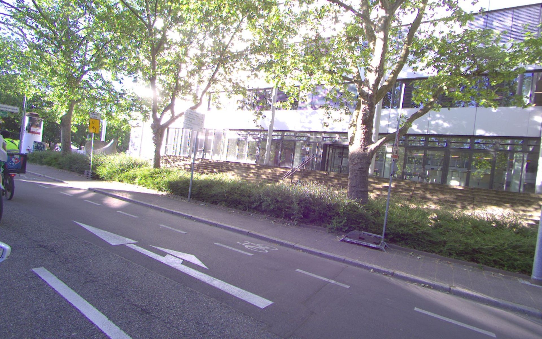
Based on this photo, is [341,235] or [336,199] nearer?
[341,235]

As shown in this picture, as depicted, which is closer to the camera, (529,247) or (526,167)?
(529,247)

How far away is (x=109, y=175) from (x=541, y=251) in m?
16.6

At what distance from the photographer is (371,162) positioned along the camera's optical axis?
8648 mm

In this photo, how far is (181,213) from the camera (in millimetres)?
8959

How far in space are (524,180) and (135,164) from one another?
22678 millimetres

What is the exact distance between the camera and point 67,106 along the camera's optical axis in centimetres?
1730

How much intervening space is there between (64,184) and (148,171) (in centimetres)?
364

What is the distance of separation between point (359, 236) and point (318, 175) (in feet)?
34.6

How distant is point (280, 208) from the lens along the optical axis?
934 cm

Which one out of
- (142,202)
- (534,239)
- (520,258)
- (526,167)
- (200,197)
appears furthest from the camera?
(526,167)

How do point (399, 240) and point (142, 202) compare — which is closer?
point (399, 240)

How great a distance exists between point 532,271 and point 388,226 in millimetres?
2991

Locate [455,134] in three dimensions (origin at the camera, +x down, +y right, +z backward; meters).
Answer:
(-2.58, 11.63, -17.68)

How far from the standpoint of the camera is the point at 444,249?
6.92 m

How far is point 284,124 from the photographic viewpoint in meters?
24.3

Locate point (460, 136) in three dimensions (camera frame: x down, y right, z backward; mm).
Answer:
(-2497, 11979, -17730)

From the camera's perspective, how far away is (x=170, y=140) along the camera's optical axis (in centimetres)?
3338

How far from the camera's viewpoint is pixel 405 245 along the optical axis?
7.36 meters

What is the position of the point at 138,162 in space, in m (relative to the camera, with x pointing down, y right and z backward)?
(-0.83, -7.66, -15.93)

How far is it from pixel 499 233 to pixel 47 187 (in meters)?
15.0

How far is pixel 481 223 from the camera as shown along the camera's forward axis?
7523 mm

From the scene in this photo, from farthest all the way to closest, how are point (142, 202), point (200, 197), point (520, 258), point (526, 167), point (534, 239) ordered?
point (526, 167), point (200, 197), point (142, 202), point (534, 239), point (520, 258)
